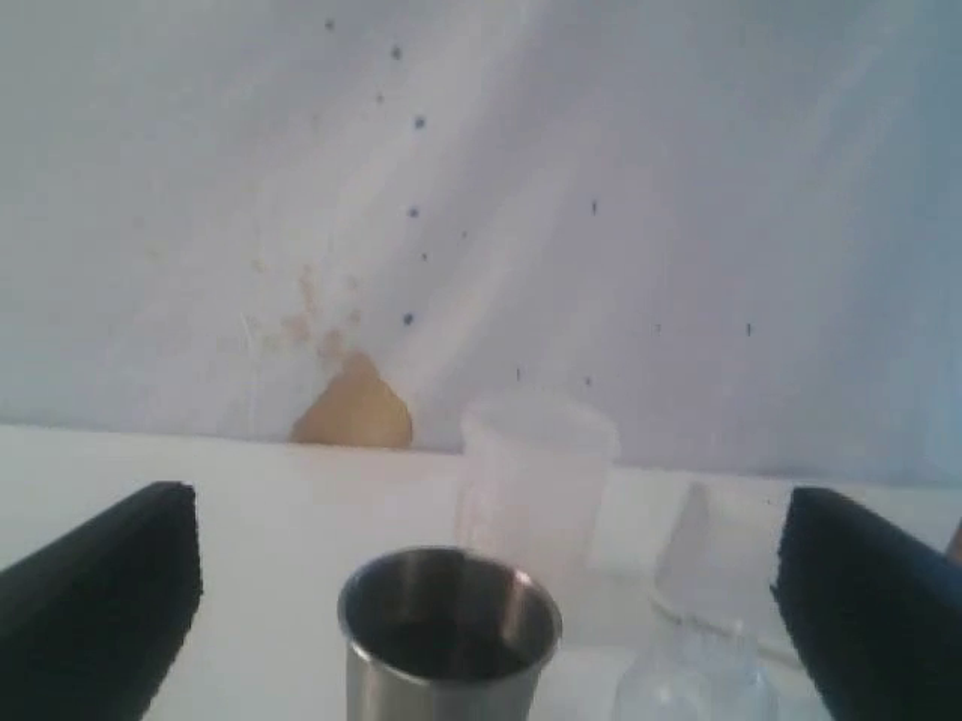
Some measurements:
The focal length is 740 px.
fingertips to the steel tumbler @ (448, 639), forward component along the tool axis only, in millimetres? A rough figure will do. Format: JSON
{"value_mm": 156}

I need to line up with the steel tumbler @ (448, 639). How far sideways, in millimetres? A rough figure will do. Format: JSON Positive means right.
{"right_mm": -15}

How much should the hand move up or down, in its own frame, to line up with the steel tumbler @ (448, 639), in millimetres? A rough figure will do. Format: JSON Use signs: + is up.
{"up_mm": -170}

